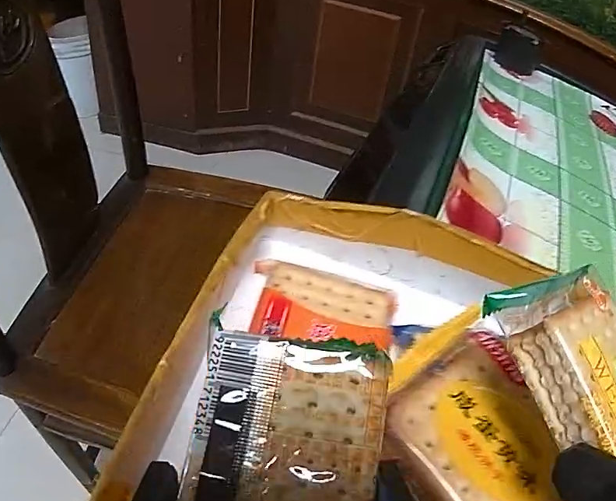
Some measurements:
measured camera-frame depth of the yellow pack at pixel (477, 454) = 0.141 m
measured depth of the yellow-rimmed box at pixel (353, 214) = 0.222 m
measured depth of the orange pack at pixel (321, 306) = 0.197 m
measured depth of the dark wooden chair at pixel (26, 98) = 0.416 m
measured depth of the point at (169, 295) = 0.555 m
